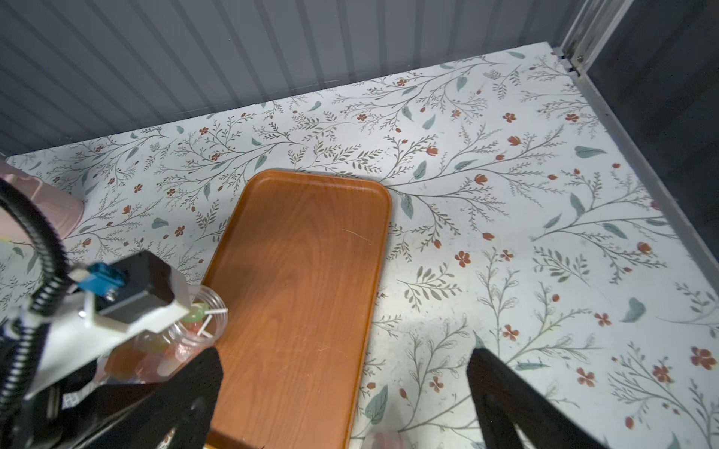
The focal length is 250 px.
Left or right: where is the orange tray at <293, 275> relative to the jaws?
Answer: left
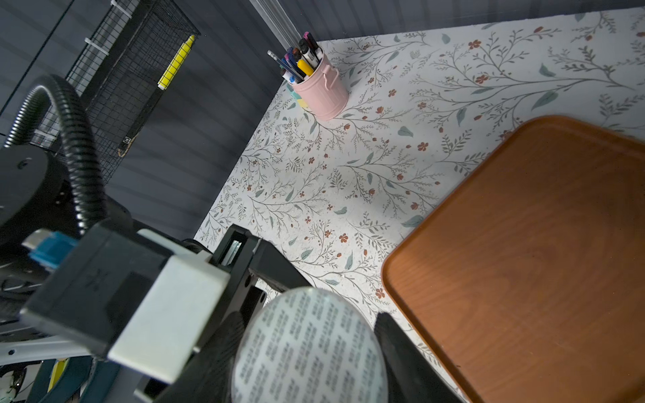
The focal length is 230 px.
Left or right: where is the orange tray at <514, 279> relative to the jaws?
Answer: right
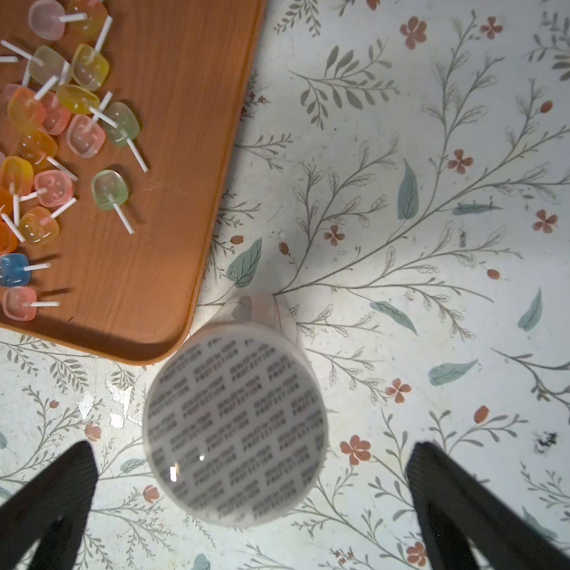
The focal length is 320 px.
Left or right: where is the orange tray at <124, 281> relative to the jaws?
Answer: left
